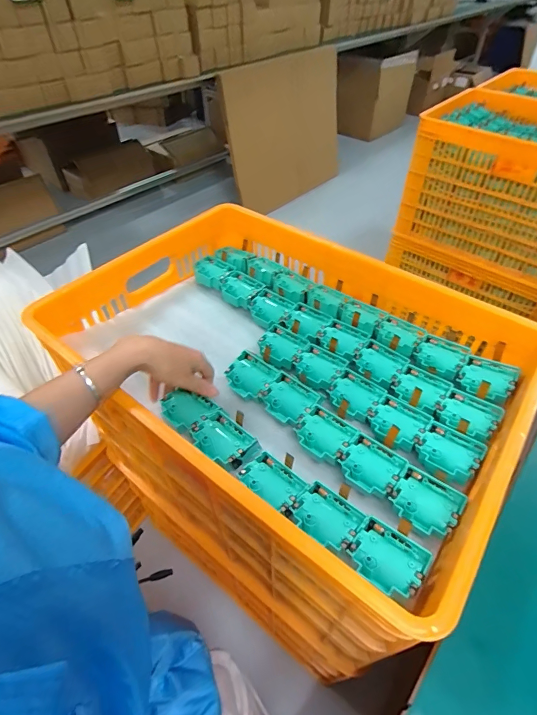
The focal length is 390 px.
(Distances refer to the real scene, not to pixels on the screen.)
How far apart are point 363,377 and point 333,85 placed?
2.32m

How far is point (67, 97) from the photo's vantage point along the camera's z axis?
4.771 ft

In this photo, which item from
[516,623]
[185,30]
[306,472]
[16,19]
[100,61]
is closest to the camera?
[516,623]

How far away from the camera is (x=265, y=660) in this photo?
3.243 ft

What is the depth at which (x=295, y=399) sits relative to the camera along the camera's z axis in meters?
0.57

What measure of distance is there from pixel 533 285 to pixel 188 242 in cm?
115.9

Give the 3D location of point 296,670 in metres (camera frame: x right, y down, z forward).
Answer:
(0.069, 0.761, 0.951)

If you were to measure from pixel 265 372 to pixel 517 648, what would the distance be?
42.7cm

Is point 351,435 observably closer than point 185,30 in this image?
Yes

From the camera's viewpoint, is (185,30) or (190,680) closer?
(190,680)

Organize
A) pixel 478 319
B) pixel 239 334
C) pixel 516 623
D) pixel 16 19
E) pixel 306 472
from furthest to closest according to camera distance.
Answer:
1. pixel 16 19
2. pixel 239 334
3. pixel 478 319
4. pixel 306 472
5. pixel 516 623

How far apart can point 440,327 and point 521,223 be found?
825mm

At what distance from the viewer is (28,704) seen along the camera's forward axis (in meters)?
0.18

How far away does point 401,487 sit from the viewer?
46.8cm

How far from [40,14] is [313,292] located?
4.371ft

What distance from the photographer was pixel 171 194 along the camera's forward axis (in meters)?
2.61

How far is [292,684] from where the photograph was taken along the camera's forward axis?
0.93 metres

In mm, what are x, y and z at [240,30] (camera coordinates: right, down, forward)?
(-129, -1481, 1731)

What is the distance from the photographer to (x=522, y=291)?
1.30 meters

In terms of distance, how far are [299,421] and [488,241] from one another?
3.740ft

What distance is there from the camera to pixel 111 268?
658 mm

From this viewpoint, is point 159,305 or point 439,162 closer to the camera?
point 159,305

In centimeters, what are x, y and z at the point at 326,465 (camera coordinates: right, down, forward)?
(8.2, 15.2, 54.5)
